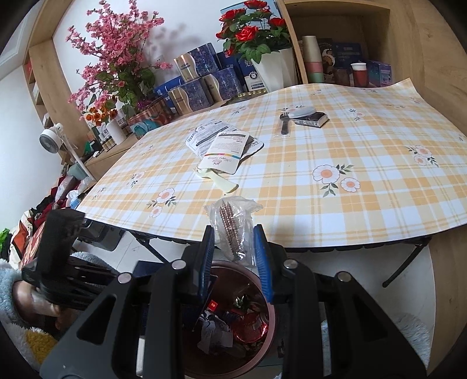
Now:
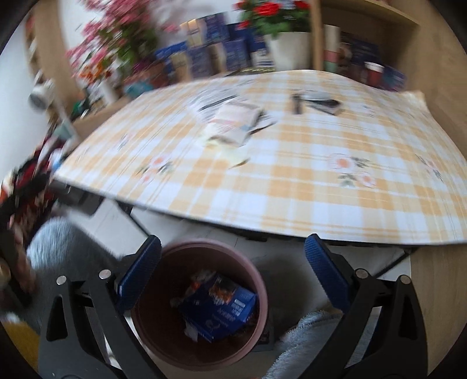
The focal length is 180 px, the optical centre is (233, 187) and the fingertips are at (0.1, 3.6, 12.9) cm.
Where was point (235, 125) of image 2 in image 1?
[226, 156]
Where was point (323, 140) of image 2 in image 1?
[307, 155]
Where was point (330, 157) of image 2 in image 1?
[314, 170]
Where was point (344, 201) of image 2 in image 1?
[326, 210]
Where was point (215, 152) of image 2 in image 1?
[211, 183]
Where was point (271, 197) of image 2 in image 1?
[258, 216]
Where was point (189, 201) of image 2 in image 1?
[190, 228]
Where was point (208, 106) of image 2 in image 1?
[204, 140]
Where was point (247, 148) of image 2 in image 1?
[238, 175]
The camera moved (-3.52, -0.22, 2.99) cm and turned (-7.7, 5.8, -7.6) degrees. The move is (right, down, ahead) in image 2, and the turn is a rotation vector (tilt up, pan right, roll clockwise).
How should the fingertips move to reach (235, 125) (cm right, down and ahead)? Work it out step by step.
Same point in image 1: (226, 156)
Lens distortion: small
With the camera's turn undone = (226, 156) rotated by (7.7, -5.8, 7.6) degrees = (213, 128)
Shift in x = 213 - 235 = -22 px
Pixels from centre = 213 - 233 = -20 px
Depth = (focal length × move right - pixels from centre × move ahead) / shift = (180 × (-3.52) - (-20) × 2.99) / (-22) = (-633.6 - (-59.8)) / (-22) = -573.8 / (-22) = 26.1 cm
Right of the camera ≈ 0.2 cm
Down from the camera ≈ -9.4 cm
From the fingertips = (right, down, depth) - fingertips = (0.2, -9.4, 26.1) - (0.1, 3.6, 12.9) = (0.1, -13.0, 13.2) cm
Would closing now pinch that exact spot? no
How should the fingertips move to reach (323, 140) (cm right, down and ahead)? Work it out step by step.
Same point in image 1: (307, 155)
Lens distortion: too large to triangulate
Depth ≈ 23.7 cm
Right of the camera ≈ 13.2 cm
Down from the camera ≈ -6.9 cm
From the fingertips = (right, down, depth) - fingertips = (13.2, -6.9, 23.7) - (0.1, 3.6, 12.9) = (13.1, -10.5, 10.8) cm
Would closing now pinch that exact spot? no
